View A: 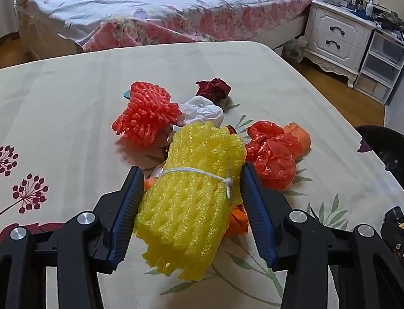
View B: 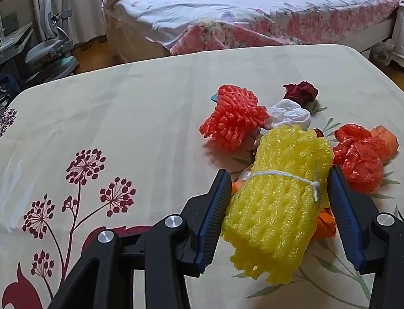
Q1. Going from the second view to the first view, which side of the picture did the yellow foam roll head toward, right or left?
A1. left

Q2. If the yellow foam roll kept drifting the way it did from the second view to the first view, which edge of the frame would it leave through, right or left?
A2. left

